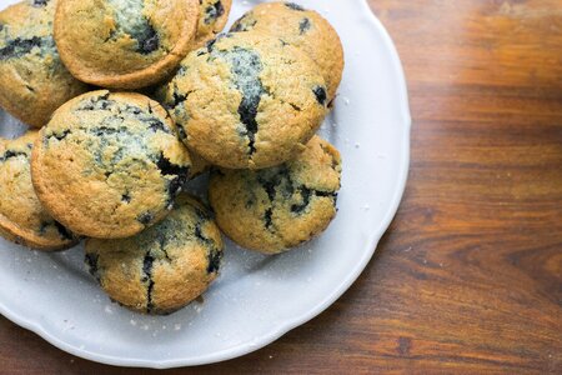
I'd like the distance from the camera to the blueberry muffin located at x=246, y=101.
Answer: about 409 mm
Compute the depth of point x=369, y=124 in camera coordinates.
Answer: about 493 mm
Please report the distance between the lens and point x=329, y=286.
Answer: about 480 mm
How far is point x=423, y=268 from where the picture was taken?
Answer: about 506 mm
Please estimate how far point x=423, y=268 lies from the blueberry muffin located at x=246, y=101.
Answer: about 152 mm
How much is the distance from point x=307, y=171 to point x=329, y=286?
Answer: about 63 mm
